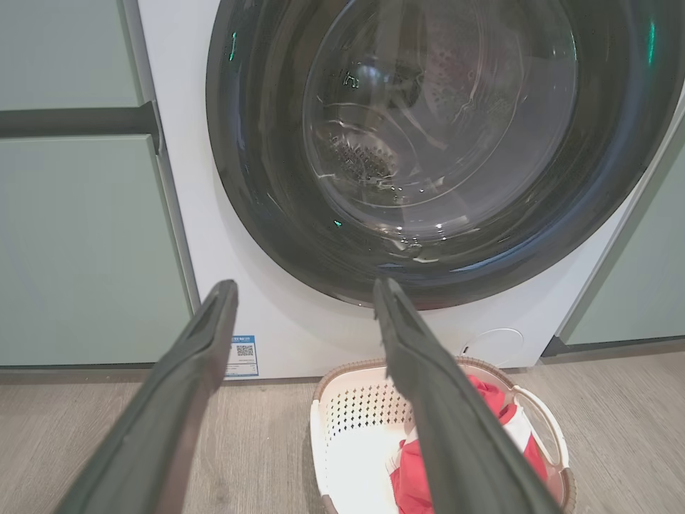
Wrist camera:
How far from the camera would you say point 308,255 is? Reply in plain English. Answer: 0.45 metres, roughly.
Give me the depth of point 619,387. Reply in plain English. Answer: 0.73 metres, roughly.
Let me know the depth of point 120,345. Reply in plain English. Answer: The depth is 0.56 metres.
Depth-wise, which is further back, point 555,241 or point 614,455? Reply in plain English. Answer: It's point 614,455.
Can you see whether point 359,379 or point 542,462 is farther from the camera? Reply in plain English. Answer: It would be point 359,379.
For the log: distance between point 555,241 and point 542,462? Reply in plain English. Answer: 0.28 metres or so.
